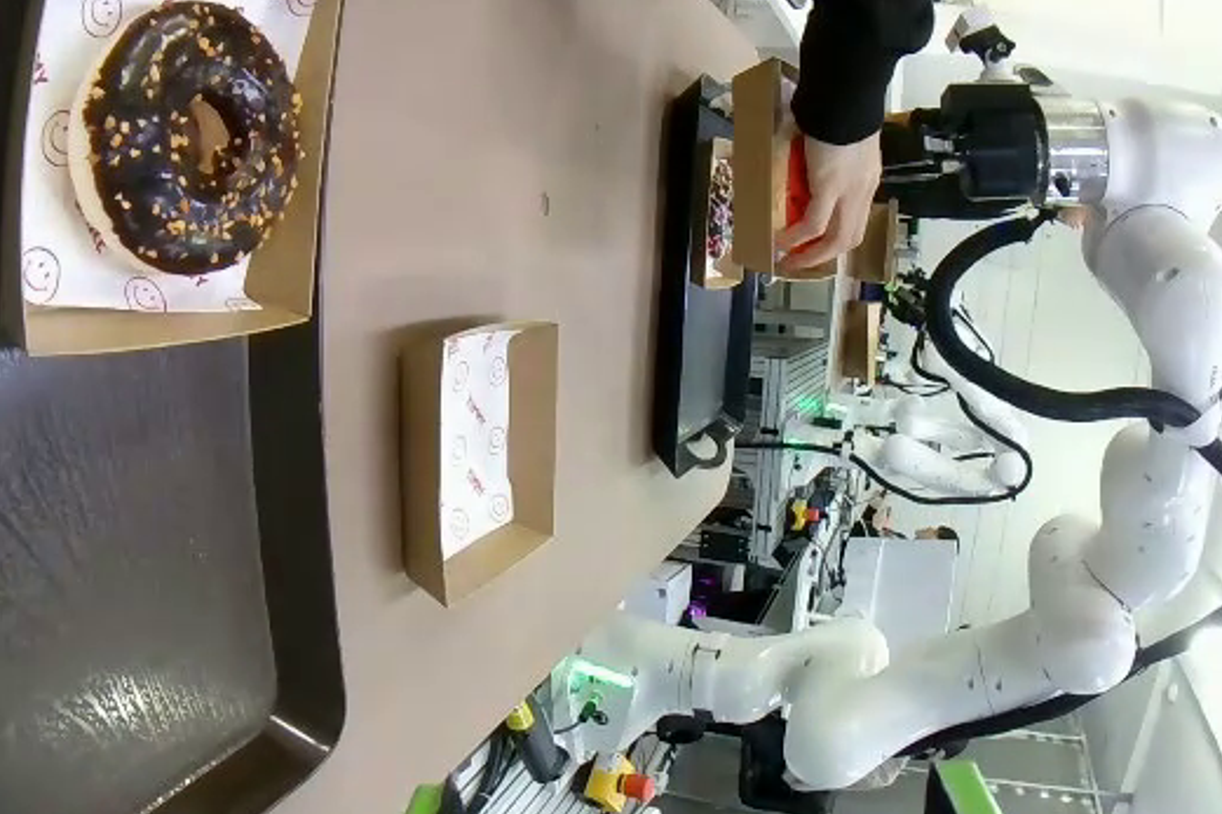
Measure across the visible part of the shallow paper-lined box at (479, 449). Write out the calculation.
Actual span: about 15.2 cm
Edges: (479, 327), (479, 587)
Span in pixels = 587 - 327 = 260 px
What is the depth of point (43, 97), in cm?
17.4
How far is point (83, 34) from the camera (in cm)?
17.9
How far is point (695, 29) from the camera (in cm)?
75.9
